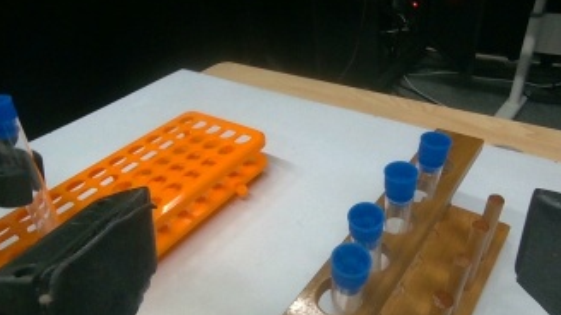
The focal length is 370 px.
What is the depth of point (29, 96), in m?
0.927
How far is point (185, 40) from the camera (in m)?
1.422
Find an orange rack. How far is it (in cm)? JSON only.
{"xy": [197, 160], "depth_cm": 35.3}
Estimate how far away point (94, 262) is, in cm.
6.4
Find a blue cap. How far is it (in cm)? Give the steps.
Position in the image: (351, 255)
Edge pixels: (351, 243), (351, 293)
Apparent size = 293 − 243 = 50 px
Real size ≈ 2.0 cm
Depth = focal length × real size / apparent size = 370 × 2.0 / 50 = 14.8 cm
